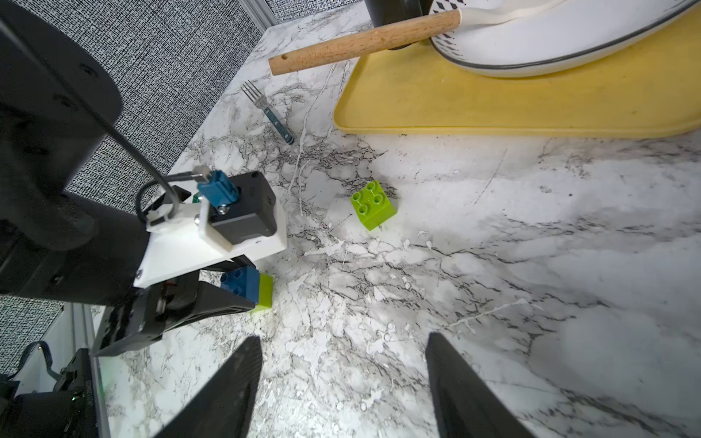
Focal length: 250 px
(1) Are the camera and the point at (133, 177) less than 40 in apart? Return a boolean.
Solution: True
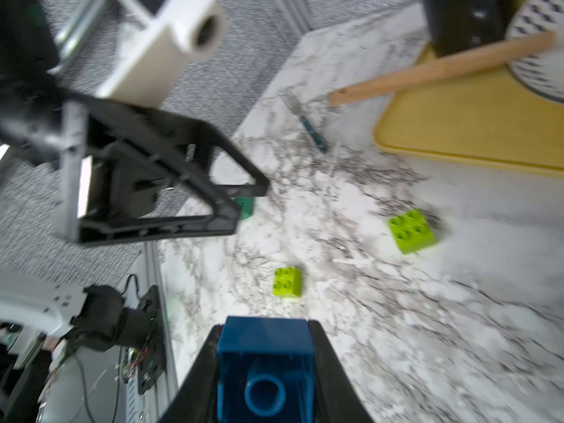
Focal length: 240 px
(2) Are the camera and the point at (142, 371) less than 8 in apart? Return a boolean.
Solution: False
